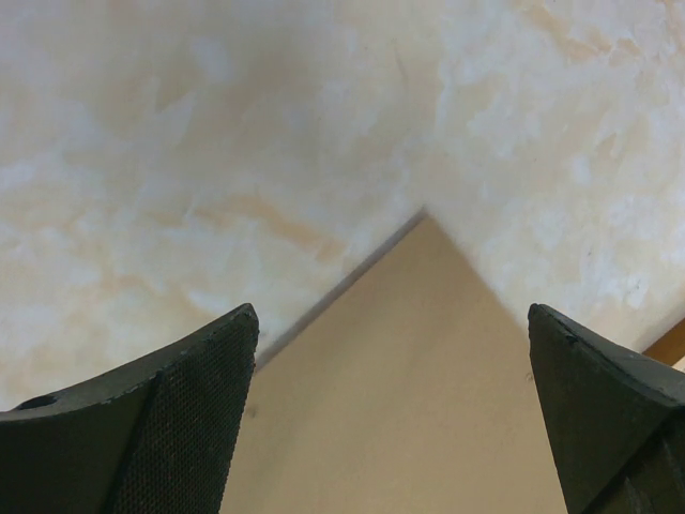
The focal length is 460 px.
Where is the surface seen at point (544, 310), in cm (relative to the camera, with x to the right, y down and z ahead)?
(6.1, 1.6, 13.4)

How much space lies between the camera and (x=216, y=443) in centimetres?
11.7

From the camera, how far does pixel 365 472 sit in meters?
0.23

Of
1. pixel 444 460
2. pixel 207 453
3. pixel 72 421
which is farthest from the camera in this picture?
pixel 444 460

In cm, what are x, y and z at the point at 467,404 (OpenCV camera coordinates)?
(6.5, 7.6, 23.3)

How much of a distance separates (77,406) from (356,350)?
5.80 inches

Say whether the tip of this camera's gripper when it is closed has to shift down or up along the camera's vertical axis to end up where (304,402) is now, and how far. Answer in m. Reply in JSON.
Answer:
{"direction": "down", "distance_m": 0.047}

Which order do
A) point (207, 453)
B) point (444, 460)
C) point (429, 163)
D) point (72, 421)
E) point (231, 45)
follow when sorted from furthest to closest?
point (444, 460)
point (429, 163)
point (231, 45)
point (207, 453)
point (72, 421)

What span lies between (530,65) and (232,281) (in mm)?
162

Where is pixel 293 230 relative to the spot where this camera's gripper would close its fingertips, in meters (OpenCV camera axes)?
(-0.036, -0.030, 0.048)

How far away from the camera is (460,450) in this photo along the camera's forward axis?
23.8 centimetres

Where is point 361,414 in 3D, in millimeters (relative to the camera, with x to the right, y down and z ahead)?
(10, 75, 221)

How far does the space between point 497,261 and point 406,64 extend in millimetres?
101

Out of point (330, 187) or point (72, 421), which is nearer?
point (72, 421)

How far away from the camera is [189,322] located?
196 millimetres

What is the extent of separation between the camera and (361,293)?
0.21m

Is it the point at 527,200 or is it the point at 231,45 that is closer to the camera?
the point at 231,45

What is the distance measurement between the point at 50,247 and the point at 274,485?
0.455ft

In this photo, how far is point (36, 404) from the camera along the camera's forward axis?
0.08m

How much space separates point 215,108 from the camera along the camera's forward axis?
180 mm

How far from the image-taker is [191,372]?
102 mm

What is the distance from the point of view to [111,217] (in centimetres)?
18.1

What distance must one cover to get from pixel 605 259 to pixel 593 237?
16 mm

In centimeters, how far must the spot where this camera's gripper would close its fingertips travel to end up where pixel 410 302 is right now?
6.6

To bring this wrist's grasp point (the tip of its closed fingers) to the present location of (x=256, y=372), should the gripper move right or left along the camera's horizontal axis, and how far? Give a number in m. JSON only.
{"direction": "left", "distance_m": 0.053}

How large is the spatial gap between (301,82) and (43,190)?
0.330 feet

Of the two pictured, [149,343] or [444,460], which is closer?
[149,343]
